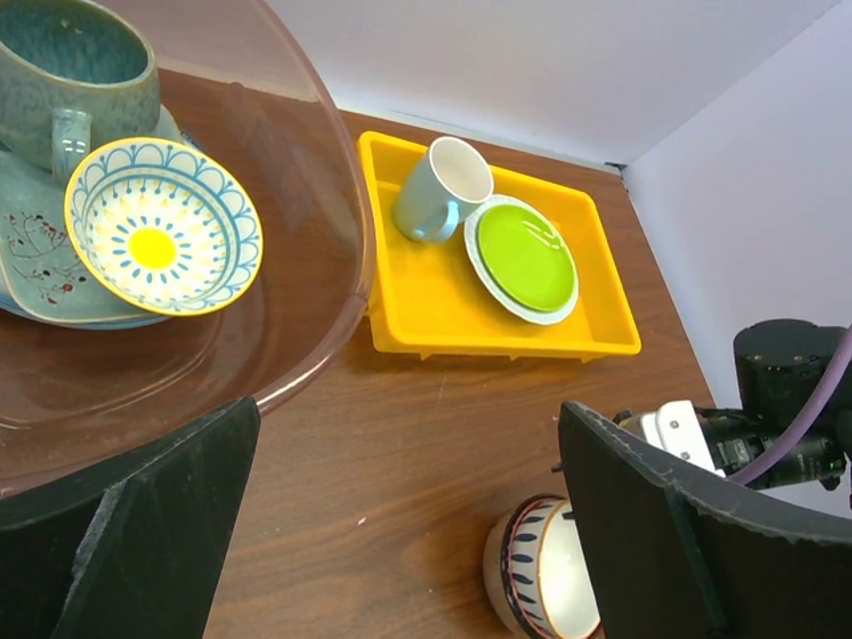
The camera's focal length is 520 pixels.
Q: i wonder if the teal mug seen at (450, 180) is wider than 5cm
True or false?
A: true
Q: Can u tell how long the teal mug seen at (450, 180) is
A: 12cm
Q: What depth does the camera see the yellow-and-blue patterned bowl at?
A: 37cm
